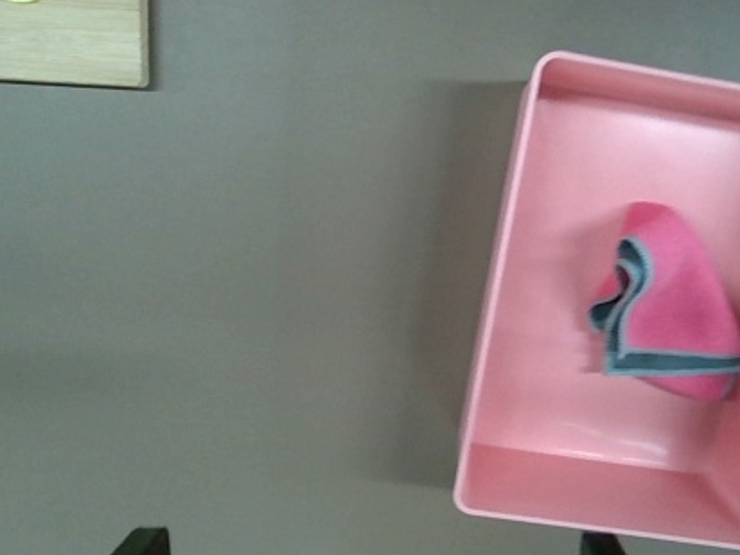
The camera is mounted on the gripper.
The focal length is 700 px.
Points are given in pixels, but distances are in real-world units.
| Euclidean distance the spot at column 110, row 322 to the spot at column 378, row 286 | 22.0 cm. |
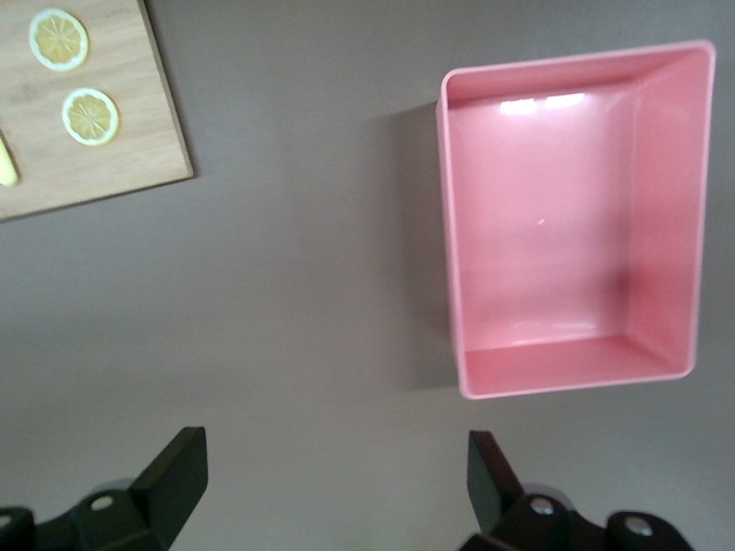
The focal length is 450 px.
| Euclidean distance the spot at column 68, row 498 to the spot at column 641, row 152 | 84.8 cm. |
